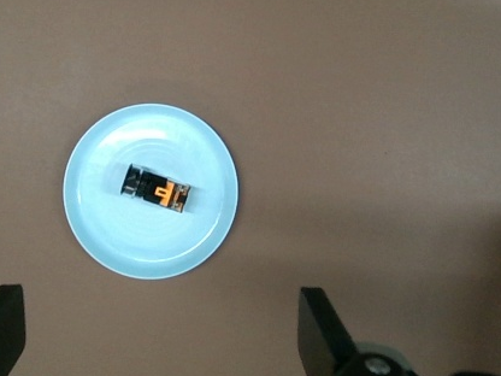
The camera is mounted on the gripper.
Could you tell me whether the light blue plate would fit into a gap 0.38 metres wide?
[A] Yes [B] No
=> A
